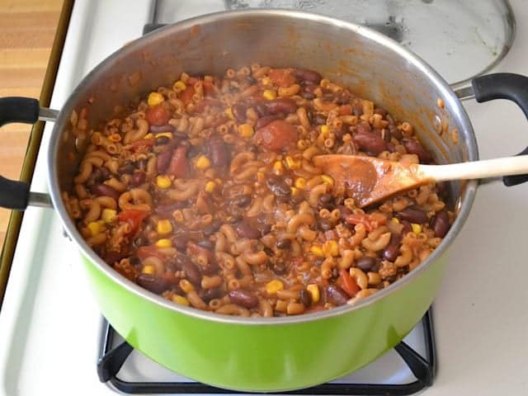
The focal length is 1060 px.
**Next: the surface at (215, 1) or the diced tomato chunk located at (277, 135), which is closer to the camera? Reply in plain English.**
Comparing the surface at (215, 1) and the diced tomato chunk located at (277, 135), the smaller distance from the camera belongs to the diced tomato chunk located at (277, 135).

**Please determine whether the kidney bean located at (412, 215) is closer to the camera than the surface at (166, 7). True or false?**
true

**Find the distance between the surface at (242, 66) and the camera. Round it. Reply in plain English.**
From the lens, the surface at (242, 66) is about 73 cm away.

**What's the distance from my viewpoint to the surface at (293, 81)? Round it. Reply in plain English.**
The surface at (293, 81) lies at roughly 73 cm from the camera.

